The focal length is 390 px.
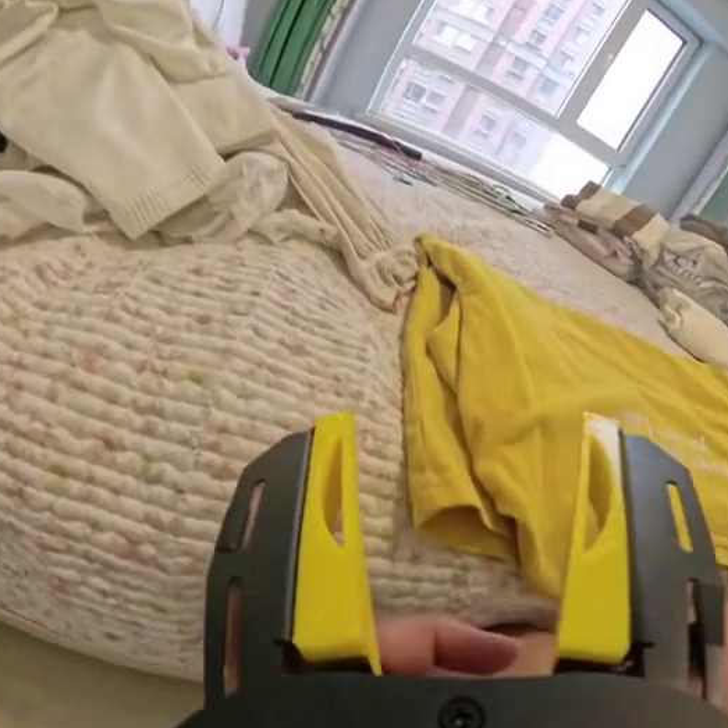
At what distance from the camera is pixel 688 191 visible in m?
2.194

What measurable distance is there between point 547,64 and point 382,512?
312.9cm

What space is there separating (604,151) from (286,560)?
3342 mm

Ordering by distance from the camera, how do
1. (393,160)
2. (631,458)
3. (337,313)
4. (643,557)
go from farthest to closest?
(393,160)
(337,313)
(631,458)
(643,557)

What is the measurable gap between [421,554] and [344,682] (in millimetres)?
146

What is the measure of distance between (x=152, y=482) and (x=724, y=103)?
373.8cm

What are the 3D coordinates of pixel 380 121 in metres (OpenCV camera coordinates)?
(0.022, -1.542, 2.305)

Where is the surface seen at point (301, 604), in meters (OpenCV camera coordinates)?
(-0.014, 0.045, 0.067)

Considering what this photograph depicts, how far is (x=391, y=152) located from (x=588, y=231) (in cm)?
65.2

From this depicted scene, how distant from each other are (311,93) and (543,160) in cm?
168.4

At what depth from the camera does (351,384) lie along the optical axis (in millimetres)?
219

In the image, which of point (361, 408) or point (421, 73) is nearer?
point (361, 408)

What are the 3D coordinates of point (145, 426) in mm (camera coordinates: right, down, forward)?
(-104, 26, 175)

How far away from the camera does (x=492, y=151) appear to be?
98.98 inches

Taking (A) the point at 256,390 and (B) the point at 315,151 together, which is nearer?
(A) the point at 256,390

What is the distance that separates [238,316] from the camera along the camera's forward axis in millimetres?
220

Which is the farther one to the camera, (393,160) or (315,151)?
(393,160)

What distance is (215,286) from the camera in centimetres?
23.5

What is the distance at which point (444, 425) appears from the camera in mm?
218

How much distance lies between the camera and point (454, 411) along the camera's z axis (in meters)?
0.230

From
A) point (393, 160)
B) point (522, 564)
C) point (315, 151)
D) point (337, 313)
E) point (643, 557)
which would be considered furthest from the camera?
point (393, 160)

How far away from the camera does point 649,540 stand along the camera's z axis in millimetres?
60

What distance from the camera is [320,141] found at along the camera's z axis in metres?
0.407
